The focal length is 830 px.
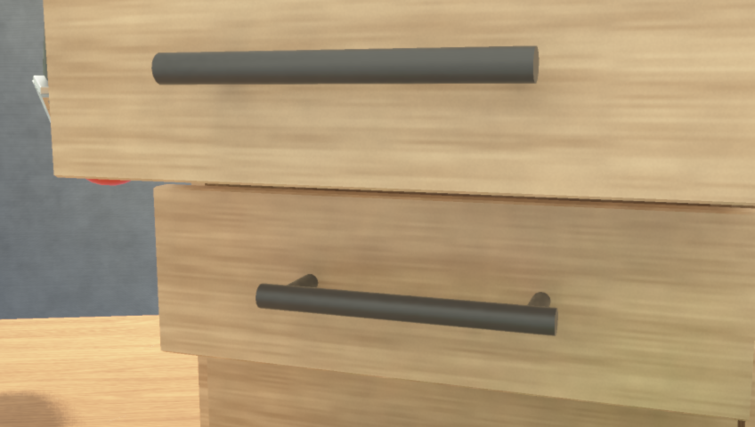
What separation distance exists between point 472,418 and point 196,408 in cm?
27.8

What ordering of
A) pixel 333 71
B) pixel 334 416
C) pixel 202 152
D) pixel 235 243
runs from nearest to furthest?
1. pixel 333 71
2. pixel 202 152
3. pixel 235 243
4. pixel 334 416

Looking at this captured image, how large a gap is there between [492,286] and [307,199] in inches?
3.66

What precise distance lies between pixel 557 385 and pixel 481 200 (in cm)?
8.5

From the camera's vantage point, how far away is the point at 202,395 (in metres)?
0.48

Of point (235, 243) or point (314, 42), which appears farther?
point (235, 243)

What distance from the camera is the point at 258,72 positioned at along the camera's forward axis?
0.26m

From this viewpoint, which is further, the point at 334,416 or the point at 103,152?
the point at 334,416

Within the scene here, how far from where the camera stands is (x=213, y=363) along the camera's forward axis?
46.0cm

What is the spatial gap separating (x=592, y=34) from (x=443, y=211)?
0.388 ft

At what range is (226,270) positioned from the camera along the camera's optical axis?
0.40 m

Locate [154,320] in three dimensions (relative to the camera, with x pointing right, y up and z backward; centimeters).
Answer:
(-23.0, -11.1, -85.1)

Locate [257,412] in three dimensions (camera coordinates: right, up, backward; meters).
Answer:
(-0.066, -0.110, -0.455)

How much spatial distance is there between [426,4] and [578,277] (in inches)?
5.31

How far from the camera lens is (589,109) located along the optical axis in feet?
0.87

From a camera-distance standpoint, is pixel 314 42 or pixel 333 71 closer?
pixel 333 71

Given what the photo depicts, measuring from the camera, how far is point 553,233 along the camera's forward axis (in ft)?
1.13

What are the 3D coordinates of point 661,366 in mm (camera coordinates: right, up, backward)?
(116, -62, -337)

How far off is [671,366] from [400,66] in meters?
0.18

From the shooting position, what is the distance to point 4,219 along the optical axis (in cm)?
202.9

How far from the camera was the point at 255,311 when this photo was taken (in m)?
0.40

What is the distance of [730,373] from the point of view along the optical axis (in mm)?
328

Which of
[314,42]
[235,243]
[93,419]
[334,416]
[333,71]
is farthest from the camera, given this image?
[93,419]
